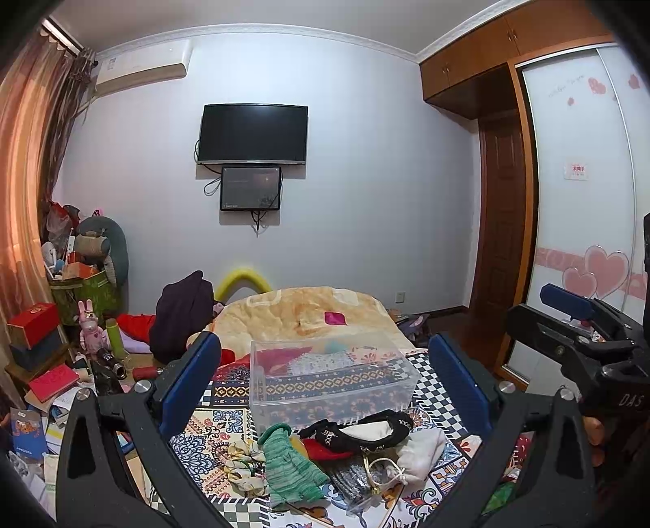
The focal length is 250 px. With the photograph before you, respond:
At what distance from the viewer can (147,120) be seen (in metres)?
1.25

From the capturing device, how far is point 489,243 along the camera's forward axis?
6.638 feet

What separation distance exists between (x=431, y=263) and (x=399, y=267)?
35.6cm

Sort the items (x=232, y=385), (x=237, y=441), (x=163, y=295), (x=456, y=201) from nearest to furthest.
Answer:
(x=237, y=441), (x=232, y=385), (x=163, y=295), (x=456, y=201)

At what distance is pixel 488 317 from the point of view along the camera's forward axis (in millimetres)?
2011

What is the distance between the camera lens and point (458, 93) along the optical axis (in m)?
1.51

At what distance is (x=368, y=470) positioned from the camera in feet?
0.67

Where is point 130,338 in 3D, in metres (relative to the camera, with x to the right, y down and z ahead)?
(-0.900, 0.353, 0.850)

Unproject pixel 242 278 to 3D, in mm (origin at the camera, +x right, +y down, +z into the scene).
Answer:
(-577, 114, 1670)

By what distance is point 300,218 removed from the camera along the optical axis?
172.4 cm

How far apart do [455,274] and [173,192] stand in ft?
8.38

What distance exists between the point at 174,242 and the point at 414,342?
1858mm

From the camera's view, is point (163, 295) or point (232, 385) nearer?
point (232, 385)

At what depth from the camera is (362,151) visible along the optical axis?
1.75 meters

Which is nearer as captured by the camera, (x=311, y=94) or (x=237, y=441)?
(x=237, y=441)

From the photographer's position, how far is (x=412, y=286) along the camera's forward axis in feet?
6.96

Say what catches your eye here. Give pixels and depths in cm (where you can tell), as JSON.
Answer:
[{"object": "wardrobe", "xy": [581, 203]}, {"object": "clear plastic bin", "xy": [329, 380]}, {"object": "patterned bedspread", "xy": [227, 423], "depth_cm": 31.1}, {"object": "pink rabbit toy", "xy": [91, 329]}, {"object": "white cloth pouch", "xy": [418, 449], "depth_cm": 21.9}, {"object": "green knit glove", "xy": [290, 463], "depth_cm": 20.8}]

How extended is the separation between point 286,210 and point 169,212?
0.84 meters
